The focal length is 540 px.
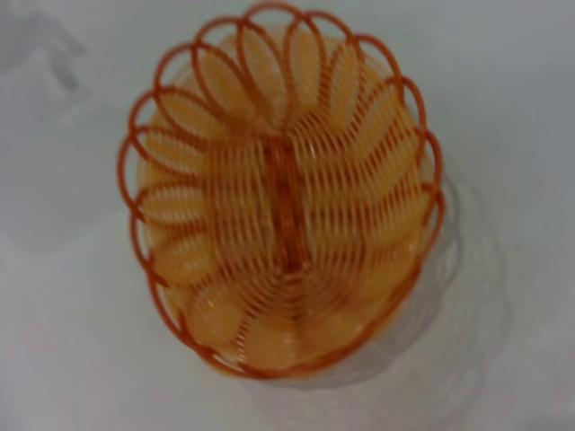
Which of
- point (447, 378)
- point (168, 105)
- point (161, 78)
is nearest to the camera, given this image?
point (447, 378)

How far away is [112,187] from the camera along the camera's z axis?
1.038ft

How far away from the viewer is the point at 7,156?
33.3 cm

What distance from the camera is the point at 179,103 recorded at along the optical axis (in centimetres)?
29.4

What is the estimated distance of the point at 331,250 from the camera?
0.264 m

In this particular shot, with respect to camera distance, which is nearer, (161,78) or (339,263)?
(339,263)

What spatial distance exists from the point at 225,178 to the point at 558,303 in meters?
0.174

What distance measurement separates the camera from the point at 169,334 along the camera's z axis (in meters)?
0.273

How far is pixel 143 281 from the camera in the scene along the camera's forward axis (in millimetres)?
287

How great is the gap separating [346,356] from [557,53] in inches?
8.53

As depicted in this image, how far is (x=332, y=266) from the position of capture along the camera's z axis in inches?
10.32

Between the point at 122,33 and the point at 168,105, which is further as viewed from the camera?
the point at 122,33

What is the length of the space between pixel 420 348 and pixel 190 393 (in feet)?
0.365

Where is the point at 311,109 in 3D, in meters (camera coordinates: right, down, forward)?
(0.009, -0.058, 0.291)

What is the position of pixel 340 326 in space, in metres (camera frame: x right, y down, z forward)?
(0.022, 0.052, 0.257)

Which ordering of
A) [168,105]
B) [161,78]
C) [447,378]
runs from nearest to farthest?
1. [447,378]
2. [168,105]
3. [161,78]

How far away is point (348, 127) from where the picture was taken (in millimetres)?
284

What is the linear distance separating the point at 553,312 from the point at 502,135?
0.330ft

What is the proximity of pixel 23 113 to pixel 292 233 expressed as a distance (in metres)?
0.201

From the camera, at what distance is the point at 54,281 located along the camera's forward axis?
294 mm

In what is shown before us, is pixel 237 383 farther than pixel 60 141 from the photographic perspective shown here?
No

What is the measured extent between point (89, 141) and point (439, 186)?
0.208 m

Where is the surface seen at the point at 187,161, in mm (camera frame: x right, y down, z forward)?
(-56, -30, 288)
